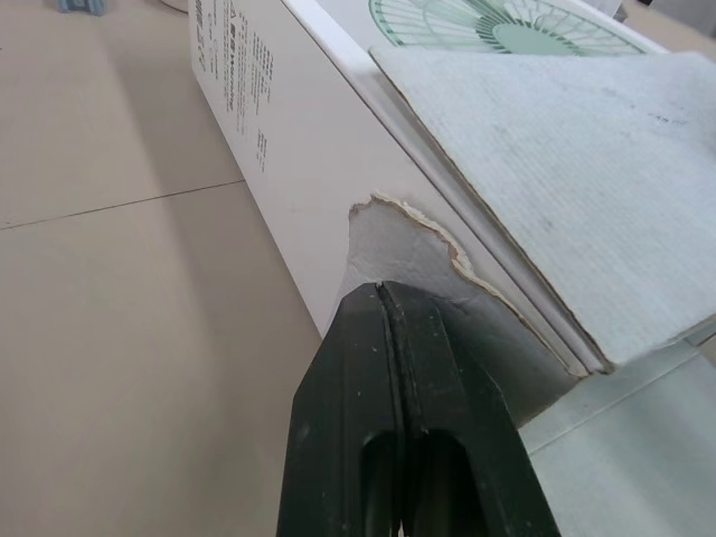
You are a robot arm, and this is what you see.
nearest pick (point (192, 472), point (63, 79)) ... point (192, 472)
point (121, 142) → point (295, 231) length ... 10.4 cm
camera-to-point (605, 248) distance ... 7.8 cm
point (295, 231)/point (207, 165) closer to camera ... point (295, 231)
